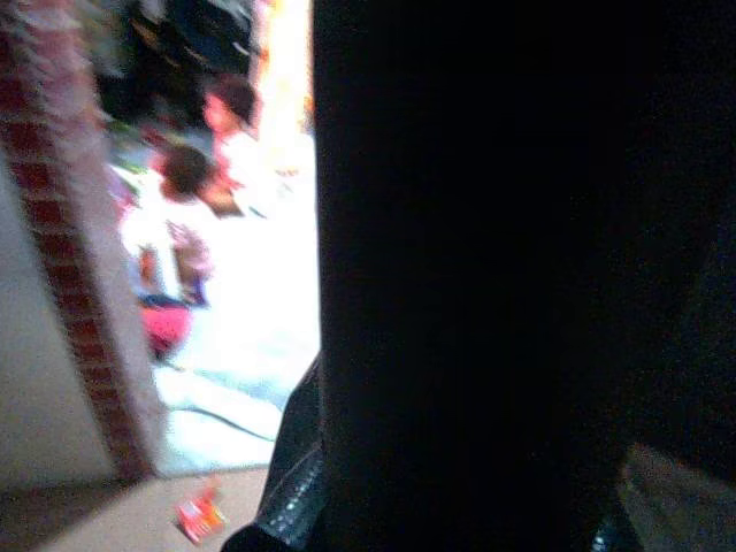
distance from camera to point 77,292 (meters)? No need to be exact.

About 0.67 meters.

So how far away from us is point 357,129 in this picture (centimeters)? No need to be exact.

Estimated at 6 centimeters.

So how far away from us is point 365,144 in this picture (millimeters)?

About 62 millimeters from the camera.

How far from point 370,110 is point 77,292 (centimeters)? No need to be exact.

Best guess: 74 centimeters.

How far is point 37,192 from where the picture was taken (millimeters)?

Estimated at 583 millimeters.

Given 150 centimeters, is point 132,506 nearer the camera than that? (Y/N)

Y

